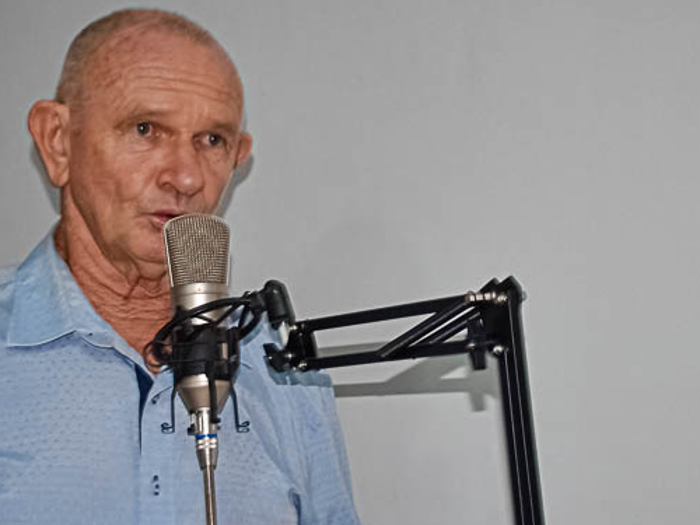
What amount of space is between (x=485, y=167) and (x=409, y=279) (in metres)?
0.20

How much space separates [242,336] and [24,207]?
1053 mm

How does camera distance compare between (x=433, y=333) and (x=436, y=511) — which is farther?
(x=436, y=511)

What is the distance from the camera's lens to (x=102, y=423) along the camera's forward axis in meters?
1.52

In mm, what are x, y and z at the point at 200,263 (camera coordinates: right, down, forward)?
(-167, 2, 1352)

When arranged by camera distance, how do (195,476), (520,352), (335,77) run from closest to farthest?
(520,352)
(195,476)
(335,77)

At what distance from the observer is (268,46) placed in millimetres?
1960

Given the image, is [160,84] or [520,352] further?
[160,84]

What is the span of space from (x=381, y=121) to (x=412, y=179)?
109mm

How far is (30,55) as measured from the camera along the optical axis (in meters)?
2.29

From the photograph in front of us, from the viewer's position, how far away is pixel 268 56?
1959mm

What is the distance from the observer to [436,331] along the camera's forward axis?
1197 mm

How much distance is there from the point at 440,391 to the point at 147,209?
0.50 meters

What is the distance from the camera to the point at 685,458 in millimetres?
1530

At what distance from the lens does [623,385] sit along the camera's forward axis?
1.59m

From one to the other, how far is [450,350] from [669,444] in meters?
0.48

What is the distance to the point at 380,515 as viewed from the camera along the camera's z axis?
70.5 inches

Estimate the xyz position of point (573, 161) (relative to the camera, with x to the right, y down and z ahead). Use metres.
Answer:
(0.30, -0.14, 1.66)

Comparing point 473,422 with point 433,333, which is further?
point 473,422

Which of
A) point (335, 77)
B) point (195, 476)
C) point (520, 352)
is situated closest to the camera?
point (520, 352)

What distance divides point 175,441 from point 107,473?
0.31ft

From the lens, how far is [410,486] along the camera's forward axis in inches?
69.4

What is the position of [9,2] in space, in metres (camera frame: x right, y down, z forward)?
(-0.66, -0.51, 2.34)
